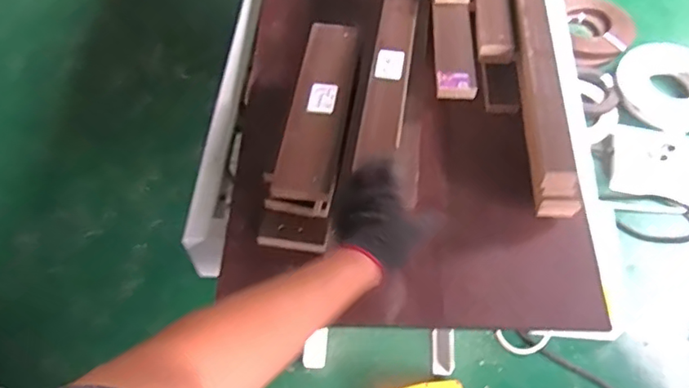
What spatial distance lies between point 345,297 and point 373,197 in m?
0.134

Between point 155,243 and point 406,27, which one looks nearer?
point 406,27

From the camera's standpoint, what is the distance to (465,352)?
1548mm

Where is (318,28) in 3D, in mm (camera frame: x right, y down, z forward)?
(-44, -288, 1031)

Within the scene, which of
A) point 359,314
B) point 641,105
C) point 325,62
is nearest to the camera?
point 359,314

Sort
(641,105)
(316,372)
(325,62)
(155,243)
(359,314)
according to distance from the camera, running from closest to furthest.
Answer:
(359,314)
(325,62)
(316,372)
(155,243)
(641,105)

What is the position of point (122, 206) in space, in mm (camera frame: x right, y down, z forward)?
(-695, 46, 1797)

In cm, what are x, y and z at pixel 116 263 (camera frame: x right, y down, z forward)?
(-69.8, 21.9, 173.2)

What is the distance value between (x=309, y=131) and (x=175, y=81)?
137.4cm

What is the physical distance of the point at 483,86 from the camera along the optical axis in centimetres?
105.0

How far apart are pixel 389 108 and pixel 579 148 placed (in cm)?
57.1

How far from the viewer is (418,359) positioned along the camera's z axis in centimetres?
152.9

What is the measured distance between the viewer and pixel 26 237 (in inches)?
71.01

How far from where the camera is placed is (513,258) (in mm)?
886

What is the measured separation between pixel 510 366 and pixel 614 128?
0.998 m

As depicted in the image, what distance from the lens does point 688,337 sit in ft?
5.283

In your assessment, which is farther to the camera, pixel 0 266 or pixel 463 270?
pixel 0 266

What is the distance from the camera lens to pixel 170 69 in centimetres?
215.3

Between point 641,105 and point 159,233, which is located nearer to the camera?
point 159,233

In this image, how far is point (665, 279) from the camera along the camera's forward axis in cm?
171.9

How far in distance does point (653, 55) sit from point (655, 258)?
888 mm

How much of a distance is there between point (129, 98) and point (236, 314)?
1.786 metres

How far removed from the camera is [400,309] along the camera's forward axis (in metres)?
0.813
